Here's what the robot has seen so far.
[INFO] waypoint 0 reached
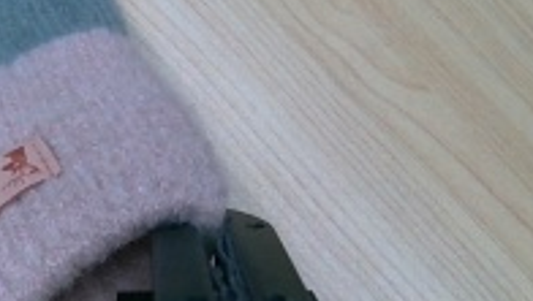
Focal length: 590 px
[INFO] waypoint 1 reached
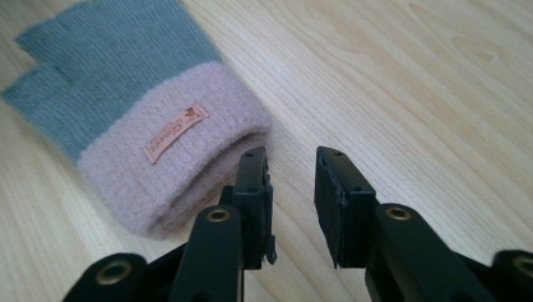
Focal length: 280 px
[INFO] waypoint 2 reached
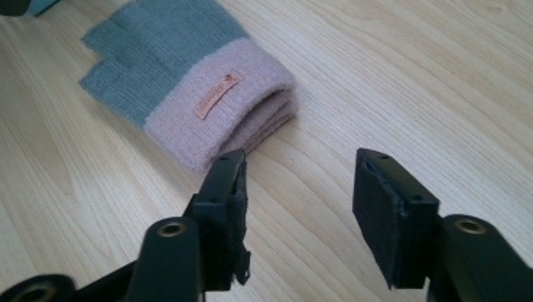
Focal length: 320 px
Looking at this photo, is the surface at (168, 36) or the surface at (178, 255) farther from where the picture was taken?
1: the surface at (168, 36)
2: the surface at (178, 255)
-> 1: the surface at (168, 36)
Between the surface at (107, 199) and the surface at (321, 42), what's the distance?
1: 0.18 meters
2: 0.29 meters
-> 1: 0.18 meters
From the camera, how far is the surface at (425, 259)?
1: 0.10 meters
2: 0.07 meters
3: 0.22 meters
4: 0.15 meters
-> 2: 0.07 meters
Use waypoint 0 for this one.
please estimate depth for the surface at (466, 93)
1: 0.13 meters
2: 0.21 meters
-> 2: 0.21 meters
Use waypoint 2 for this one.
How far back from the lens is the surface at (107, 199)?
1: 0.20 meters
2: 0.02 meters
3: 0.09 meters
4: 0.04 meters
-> 1: 0.20 meters
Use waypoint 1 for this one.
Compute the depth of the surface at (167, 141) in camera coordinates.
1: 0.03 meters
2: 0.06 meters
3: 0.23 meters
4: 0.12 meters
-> 4: 0.12 meters
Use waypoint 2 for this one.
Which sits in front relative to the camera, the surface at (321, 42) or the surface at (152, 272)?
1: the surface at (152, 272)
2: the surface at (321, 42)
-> 1: the surface at (152, 272)
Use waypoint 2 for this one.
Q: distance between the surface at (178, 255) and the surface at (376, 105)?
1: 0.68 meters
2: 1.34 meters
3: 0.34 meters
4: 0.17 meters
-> 4: 0.17 meters
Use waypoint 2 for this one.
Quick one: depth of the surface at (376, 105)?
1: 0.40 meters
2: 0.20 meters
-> 2: 0.20 meters
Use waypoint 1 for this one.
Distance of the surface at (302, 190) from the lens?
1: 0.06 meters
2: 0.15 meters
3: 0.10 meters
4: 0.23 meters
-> 2: 0.15 meters
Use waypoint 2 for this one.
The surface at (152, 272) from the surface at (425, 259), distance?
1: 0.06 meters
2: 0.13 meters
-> 1: 0.06 meters
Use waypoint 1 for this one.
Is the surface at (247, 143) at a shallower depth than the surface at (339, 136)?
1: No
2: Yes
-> 2: Yes
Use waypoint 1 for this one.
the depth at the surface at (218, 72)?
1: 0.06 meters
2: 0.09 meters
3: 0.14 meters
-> 3: 0.14 meters
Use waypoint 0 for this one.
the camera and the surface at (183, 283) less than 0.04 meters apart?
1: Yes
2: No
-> 2: No
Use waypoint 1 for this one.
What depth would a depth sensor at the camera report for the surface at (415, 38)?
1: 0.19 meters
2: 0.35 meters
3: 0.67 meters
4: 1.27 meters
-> 1: 0.19 meters
